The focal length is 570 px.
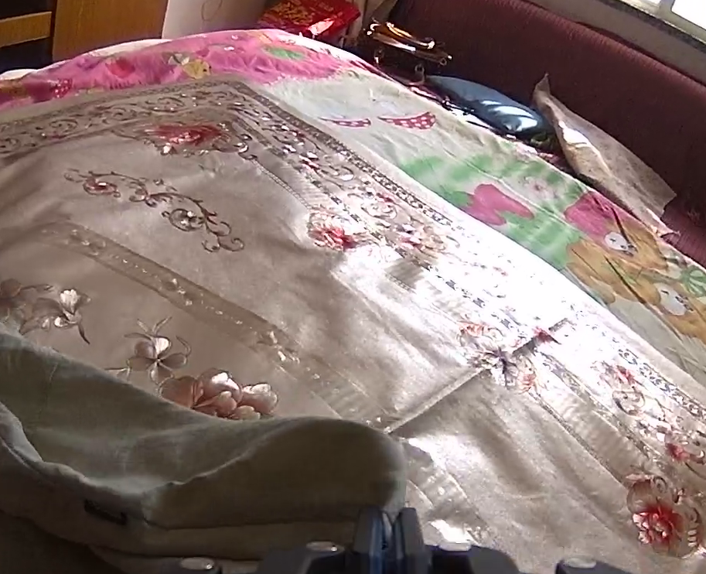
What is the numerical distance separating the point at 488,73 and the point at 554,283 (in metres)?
1.574

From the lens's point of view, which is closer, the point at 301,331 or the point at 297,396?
the point at 297,396

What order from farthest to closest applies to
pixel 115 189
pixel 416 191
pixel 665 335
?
pixel 416 191 → pixel 665 335 → pixel 115 189

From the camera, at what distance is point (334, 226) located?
0.650 meters

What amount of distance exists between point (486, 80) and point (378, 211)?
1.538 m

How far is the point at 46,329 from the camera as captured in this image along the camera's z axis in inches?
16.20

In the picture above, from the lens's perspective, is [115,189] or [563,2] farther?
[563,2]

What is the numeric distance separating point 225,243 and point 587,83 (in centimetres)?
172.7

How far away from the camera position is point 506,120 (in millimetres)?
1687

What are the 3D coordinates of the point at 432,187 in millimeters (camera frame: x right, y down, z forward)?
(115, -148, 841)

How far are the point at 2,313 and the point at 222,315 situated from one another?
19.1 centimetres

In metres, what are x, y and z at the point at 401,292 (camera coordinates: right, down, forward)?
(0.049, 0.005, 0.580)

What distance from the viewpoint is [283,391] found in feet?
1.429

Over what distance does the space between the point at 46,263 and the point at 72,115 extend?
1.356 feet

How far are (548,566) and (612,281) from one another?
0.491 meters

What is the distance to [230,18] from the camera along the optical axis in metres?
2.334

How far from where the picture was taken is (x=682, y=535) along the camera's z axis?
1.359ft

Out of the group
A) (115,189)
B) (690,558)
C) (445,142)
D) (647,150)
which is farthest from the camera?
(647,150)

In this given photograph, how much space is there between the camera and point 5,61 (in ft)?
3.935

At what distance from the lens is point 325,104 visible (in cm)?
103.4

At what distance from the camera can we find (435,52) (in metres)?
1.960

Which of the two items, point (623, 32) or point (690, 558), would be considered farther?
point (623, 32)

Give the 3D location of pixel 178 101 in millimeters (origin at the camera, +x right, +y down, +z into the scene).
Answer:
(-278, -303, 865)
